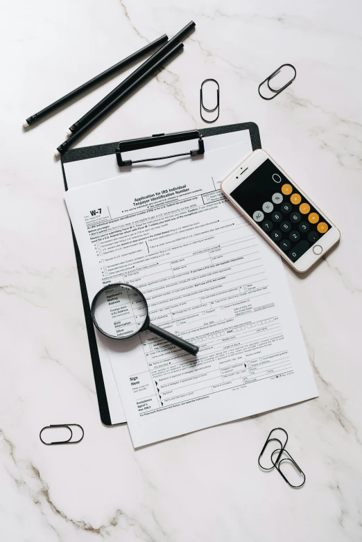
* **3D distance between the clipboard clip located at <156, 143> and the white smartphone located at <279, 211> (metres):** 0.151
* **the black clipboard length estimate (metres):** 0.317
* **object width the white paper form located at <192, 299> (metres):** 0.208
* **dist the white paper form located at <192, 299> to the black clipboard located at <84, 296> (metres):** 0.117
* **the clipboard clip located at <156, 143> depth (from camera) (metres):** 0.784
* **the magnifying glass breadth (metres):** 0.056
* **the clipboard clip located at <156, 143> length (metres):** 0.094
* **the white smartphone longest dimension (metres):** 0.133
